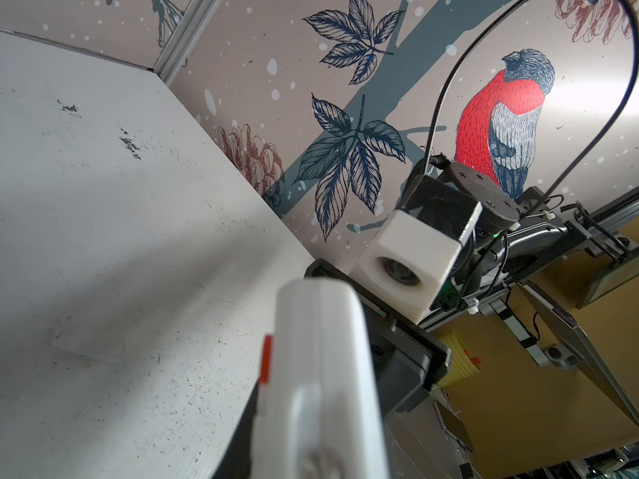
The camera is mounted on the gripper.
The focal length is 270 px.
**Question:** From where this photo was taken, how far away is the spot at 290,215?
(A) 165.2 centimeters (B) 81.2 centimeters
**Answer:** B

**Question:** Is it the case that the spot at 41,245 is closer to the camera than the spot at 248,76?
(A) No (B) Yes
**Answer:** B

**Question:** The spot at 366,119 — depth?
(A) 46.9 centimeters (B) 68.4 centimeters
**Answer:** B

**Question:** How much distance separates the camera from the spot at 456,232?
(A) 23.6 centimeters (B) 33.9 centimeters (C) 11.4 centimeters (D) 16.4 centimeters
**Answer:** C

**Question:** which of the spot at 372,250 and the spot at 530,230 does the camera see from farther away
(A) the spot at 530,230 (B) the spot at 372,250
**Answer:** A

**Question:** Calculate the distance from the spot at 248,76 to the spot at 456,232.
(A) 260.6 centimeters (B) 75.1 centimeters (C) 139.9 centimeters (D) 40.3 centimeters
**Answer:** B

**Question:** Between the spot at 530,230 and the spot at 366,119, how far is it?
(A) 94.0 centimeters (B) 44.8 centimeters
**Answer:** B

